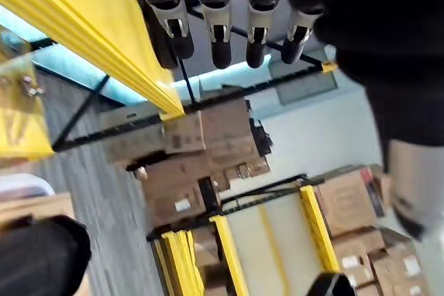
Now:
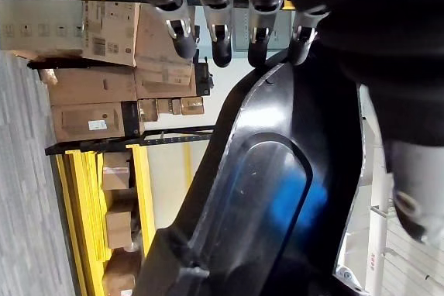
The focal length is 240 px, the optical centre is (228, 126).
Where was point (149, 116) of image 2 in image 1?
[222, 186]
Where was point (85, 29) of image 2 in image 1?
[165, 132]
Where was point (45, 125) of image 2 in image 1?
[142, 215]
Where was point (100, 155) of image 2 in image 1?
[189, 233]
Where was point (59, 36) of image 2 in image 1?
[146, 142]
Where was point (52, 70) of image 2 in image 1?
[143, 168]
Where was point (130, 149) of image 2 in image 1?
[213, 222]
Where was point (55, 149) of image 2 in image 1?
[153, 236]
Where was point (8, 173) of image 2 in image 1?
[124, 266]
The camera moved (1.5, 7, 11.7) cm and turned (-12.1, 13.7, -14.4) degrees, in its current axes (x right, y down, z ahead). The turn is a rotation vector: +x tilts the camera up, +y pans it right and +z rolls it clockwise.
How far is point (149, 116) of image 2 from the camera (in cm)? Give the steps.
In image 1: (222, 186)
Lens distortion: small
Corrected for the turn = (222, 186) rotated by (12.1, -13.7, 14.4) degrees = (156, 125)
Parallax in y = 125 - 116 = 9 px, too small to triangulate
Depth by eye: about 175.3 cm
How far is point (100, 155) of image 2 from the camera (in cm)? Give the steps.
In image 1: (189, 233)
Lens distortion: small
Corrected for the turn = (189, 233) rotated by (12.1, -13.7, 14.4) degrees = (111, 163)
Parallax in x = 111 - 100 = 11 px
Pixels from centre = 111 - 228 = -117 px
Depth = (focal length * move right - pixels from centre * move ahead) / parallax = (240 * 1.5 - (-117) * 11.7) / 11 = (360 - (-1368.9)) / 11 = 1728.9 / 11 = 157.2 cm
